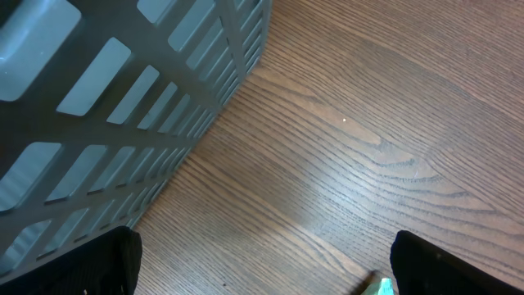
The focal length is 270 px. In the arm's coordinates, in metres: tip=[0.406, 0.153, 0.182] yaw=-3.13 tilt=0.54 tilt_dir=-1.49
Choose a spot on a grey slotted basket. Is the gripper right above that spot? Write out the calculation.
Grey slotted basket: at (102, 142)
Going straight down, the gripper lands at: (270, 195)
Offset right in the picture ≈ -0.071 m
Offset up in the picture ≈ 0.037 m
Picture right, in the arm's axes = (cos(yaw), sin(yaw)) = (cos(-3.13), sin(-3.13)) = (-1.000, -0.012)
Picture up, in the arm's axes = (-sin(yaw), cos(yaw)) = (0.012, -1.000)
Move = offset right · picture right + offset up · picture up = -0.071 · (-1.000, -0.012) + 0.037 · (0.012, -1.000) = (0.071, -0.036) m
New position = tip + move = (0.406, 0.153) + (0.071, -0.036) = (0.477, 0.117) m
Distance to move = √(0.071² + (-0.036)²) = 0.080 m
Lined up (within 0.02 m)? 0.080 ≥ 0.02, so no
